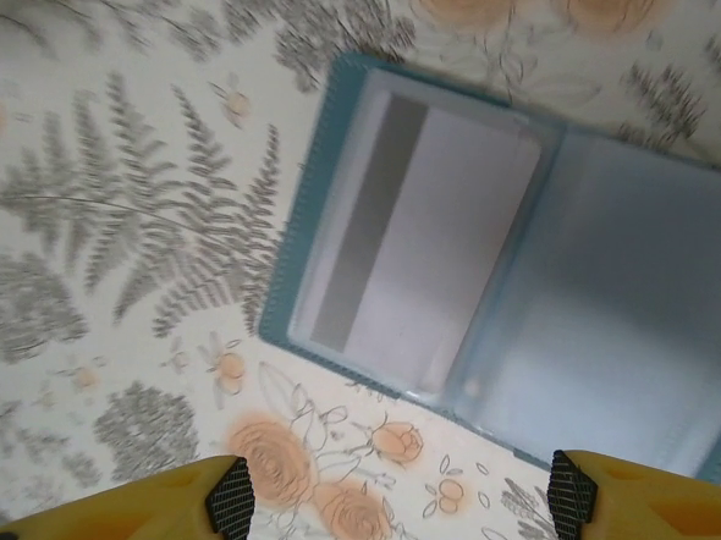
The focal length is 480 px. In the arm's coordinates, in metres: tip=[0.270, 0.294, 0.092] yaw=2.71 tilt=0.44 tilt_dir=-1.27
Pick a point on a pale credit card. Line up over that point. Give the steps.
Pale credit card: pixel (422, 251)
Where the gripper would land: (457, 379)
Gap right in the image ≈ -0.010 m
Gap up in the image ≈ 0.041 m
Image right, in the arm's axes = (cos(yaw), sin(yaw)) = (cos(2.71), sin(2.71)) = (-0.908, 0.418)
Image up, in the arm's axes = (-sin(yaw), cos(yaw)) = (-0.418, -0.908)
Move = gap right × image right + gap up × image up = -0.010 × (-0.908, 0.418) + 0.041 × (-0.418, -0.908) = (-0.008, -0.041) m
Goal = tip + move = (0.270, 0.294) + (-0.008, -0.041) = (0.262, 0.253) m
Distance to move = √((-0.008)² + (-0.041)²) = 0.042 m
Lined up before the move (within 0.02 m)? 0.042 ≥ 0.02, so no
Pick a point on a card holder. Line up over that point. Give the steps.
Card holder: pixel (611, 306)
Where the gripper would land: (457, 379)
Gap right in the image ≈ 0.045 m
Gap up in the image ≈ 0.025 m
Image right, in the arm's axes = (cos(yaw), sin(yaw)) = (cos(2.71), sin(2.71)) = (-0.908, 0.418)
Image up, in the arm's axes = (-sin(yaw), cos(yaw)) = (-0.418, -0.908)
Move = gap right × image right + gap up × image up = 0.045 × (-0.908, 0.418) + 0.025 × (-0.418, -0.908) = (-0.051, -0.004) m
Goal = tip + move = (0.270, 0.294) + (-0.051, -0.004) = (0.219, 0.290) m
Distance to move = √((-0.051)² + (-0.004)²) = 0.051 m
Lined up before the move (within 0.02 m)? 0.051 ≥ 0.02, so no
